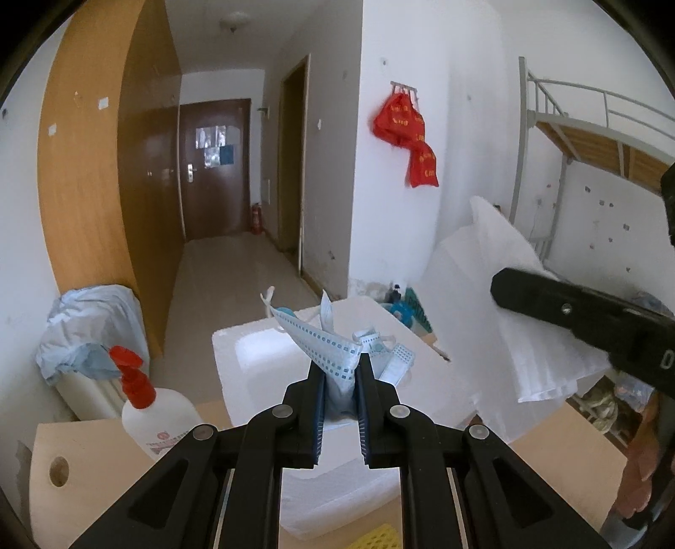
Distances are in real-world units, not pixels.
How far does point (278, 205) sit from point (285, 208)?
0.19 meters

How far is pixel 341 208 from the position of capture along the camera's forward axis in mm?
1514

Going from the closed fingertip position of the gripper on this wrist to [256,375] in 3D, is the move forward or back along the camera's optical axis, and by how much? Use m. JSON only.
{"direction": "forward", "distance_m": 0.101}

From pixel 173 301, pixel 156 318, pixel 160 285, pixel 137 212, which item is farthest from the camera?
pixel 173 301

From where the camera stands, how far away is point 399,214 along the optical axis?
155.2 cm

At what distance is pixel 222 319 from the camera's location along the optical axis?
68.87 inches

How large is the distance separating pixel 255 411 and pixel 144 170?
6.309 feet

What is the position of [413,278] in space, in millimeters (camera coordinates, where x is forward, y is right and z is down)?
(1875, 553, -111)

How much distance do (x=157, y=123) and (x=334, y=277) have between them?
2.03m

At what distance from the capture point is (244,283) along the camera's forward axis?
222.4 centimetres

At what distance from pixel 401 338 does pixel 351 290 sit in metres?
1.43

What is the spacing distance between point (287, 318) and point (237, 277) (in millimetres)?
2396

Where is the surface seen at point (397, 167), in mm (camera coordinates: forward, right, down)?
(1385, 346, -746)

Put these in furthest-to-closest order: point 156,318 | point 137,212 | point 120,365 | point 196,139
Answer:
point 196,139, point 156,318, point 137,212, point 120,365

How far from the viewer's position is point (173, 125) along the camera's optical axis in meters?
2.13

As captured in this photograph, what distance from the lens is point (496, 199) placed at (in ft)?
6.38

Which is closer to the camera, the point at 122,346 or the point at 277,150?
the point at 122,346

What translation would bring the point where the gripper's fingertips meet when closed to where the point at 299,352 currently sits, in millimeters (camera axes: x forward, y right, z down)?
(125, -39, 24)

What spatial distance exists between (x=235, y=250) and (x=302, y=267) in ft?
3.75

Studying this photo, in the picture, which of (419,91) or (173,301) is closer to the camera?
(419,91)

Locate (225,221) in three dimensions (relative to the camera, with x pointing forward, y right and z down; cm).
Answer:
(337.8, -163.3, -103.9)

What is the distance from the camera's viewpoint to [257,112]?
2.82 m

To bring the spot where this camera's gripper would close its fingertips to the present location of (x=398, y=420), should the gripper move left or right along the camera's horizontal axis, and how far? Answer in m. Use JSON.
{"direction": "right", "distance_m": 0.019}

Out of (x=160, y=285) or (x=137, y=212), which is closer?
(x=137, y=212)

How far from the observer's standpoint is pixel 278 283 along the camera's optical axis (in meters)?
2.25

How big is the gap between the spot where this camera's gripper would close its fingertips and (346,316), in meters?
0.14

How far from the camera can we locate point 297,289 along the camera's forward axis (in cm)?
216.4
